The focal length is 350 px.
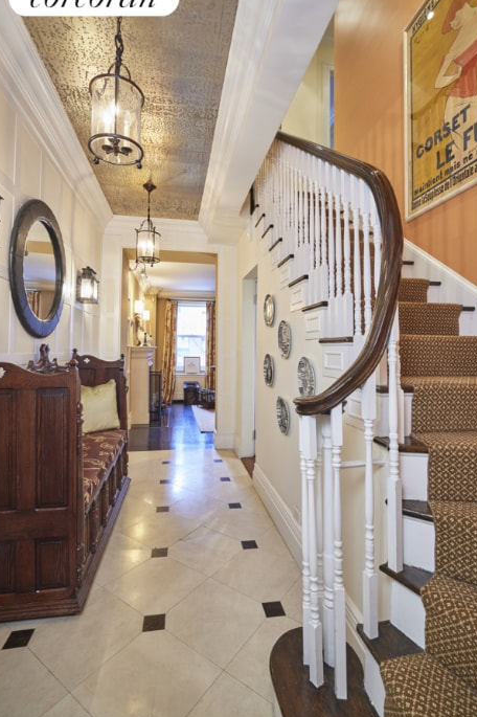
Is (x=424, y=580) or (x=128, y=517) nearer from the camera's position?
(x=424, y=580)

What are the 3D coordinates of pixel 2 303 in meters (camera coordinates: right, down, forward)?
(-1.41, -0.34, 2.10)

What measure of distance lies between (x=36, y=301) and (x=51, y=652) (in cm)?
204

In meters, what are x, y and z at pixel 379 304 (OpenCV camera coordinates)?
(0.52, -0.20, 1.30)

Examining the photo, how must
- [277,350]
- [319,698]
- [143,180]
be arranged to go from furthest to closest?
[143,180] → [277,350] → [319,698]

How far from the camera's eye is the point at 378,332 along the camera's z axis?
1259 millimetres

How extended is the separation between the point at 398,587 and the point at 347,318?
1.13 m

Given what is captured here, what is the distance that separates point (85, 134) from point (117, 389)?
241cm

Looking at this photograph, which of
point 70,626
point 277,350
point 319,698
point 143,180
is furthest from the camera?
point 143,180

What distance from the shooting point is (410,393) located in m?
1.63

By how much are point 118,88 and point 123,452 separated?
3061mm

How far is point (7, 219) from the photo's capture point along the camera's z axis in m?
2.13

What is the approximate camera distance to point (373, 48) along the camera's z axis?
10.7 ft

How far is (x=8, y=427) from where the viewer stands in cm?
188

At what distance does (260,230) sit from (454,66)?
1.84 meters

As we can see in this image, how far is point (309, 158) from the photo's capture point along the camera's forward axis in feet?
6.94

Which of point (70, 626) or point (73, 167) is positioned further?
point (73, 167)

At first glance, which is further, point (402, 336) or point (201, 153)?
point (201, 153)

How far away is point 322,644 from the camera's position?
1329mm

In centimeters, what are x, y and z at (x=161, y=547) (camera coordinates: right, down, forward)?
(-55, 135, 261)

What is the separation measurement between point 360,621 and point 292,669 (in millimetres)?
451

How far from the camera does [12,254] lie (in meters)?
2.16

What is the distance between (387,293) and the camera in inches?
50.6
